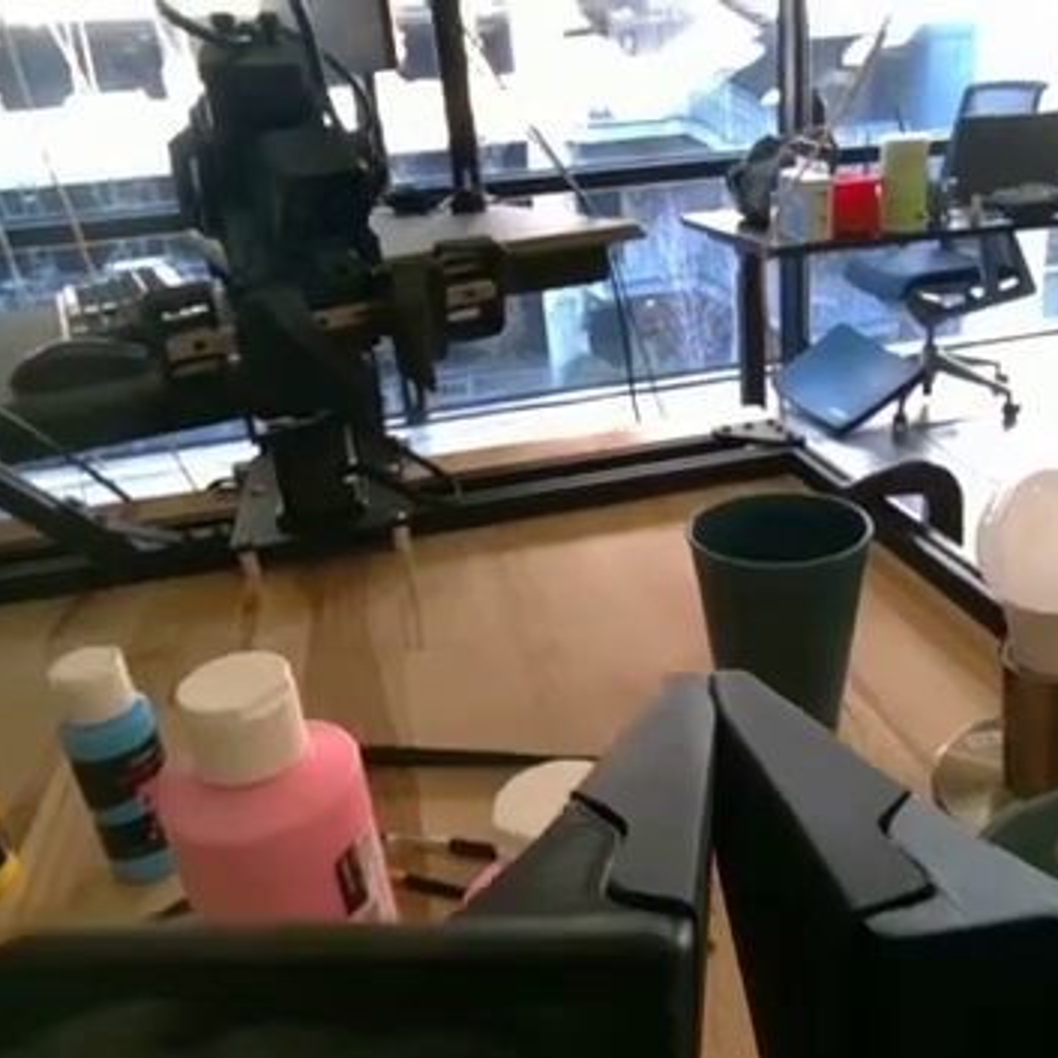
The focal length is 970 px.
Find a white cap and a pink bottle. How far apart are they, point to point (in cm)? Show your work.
White cap: at (241, 705), depth ≈ 22.5 cm
Pink bottle: at (262, 795), depth ≈ 23.1 cm
Offset across the image ≈ 2.3 cm
Depth offset = 23.1 − 22.5 = 0.6 cm
Distance = √(offset across the image² + depth offset²) = √(2.3² + 0.6²) = 2.4 cm
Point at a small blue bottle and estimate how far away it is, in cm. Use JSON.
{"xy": [109, 732], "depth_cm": 37.7}
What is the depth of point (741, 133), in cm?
362.9
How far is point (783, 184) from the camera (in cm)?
230.8
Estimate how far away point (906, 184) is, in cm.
226.8
